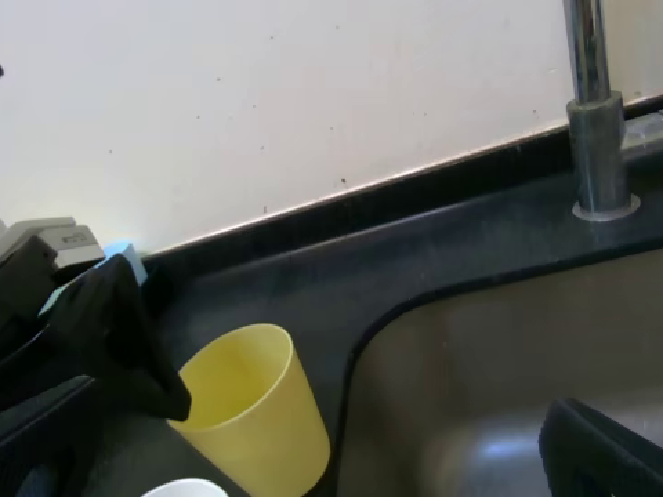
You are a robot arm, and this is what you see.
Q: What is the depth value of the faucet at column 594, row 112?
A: Roughly 328 mm from the viewpoint.
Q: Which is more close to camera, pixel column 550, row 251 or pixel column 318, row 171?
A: Should be pixel column 550, row 251.
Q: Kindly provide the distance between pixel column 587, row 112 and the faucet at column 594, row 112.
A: Approximately 4 mm.
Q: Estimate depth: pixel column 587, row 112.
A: Approximately 330 mm.
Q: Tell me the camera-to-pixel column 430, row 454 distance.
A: Somewhere near 370 mm.
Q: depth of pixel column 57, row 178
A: Pixel column 57, row 178 sits about 545 mm away.
